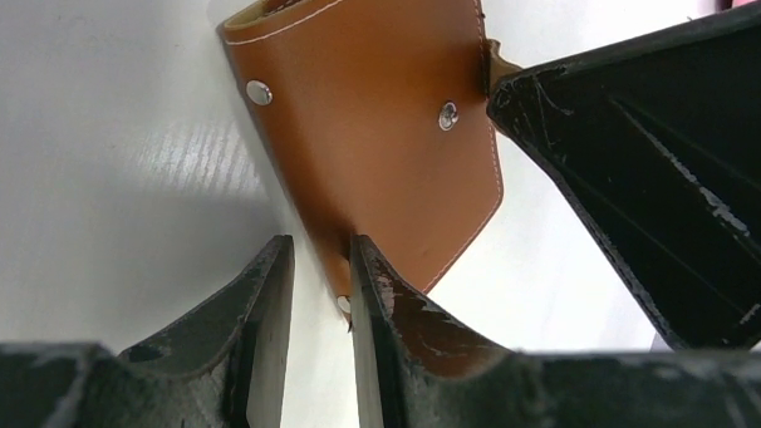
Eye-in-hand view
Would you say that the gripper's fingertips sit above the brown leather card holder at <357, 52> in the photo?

No

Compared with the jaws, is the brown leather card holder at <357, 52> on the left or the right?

Right

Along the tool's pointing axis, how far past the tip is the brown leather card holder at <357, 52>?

~0.030 metres

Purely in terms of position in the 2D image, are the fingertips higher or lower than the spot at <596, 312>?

Higher

